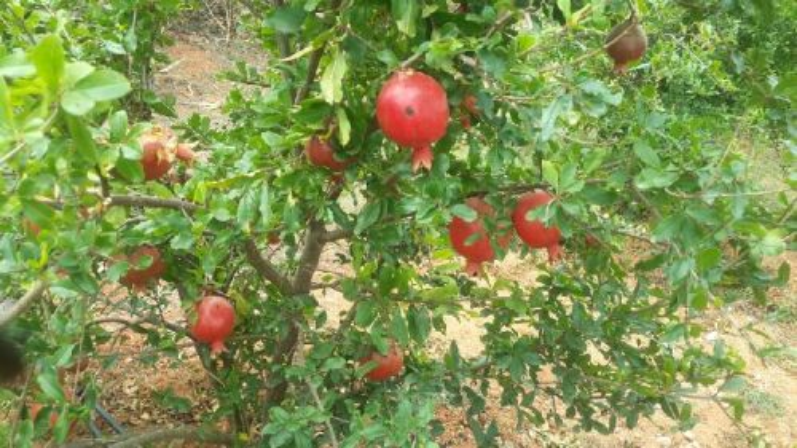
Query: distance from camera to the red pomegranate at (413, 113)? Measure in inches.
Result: Its depth is about 48.6 in.
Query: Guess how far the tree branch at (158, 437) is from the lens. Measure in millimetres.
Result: About 1821 mm from the camera.
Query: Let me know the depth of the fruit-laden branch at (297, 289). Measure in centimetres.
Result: Around 176.2 cm.
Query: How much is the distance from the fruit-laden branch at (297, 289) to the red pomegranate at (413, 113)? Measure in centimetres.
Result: It's about 58.3 cm.
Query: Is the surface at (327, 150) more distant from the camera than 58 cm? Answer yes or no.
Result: yes
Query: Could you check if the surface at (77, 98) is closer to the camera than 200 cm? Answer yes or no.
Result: yes
